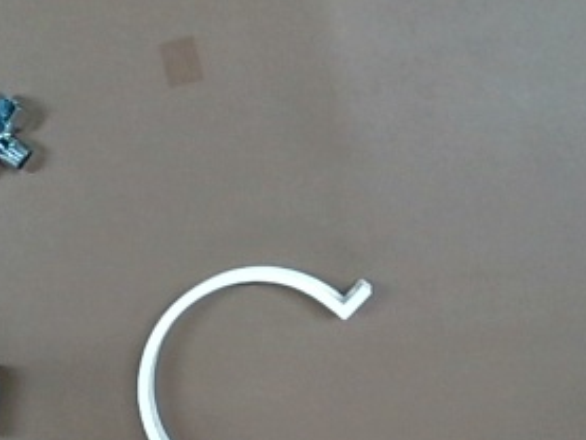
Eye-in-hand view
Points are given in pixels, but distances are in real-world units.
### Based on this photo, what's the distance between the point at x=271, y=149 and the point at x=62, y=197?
around 14.3 cm

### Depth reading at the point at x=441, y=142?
around 54.7 cm

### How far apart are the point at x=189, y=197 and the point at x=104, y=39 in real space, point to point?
around 11.7 cm

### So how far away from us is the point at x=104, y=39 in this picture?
around 53.9 cm

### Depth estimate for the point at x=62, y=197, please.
around 54.0 cm

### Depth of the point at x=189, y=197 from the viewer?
around 54.3 cm

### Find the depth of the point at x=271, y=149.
around 54.4 cm

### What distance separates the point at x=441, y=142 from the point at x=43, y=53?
around 26.7 cm

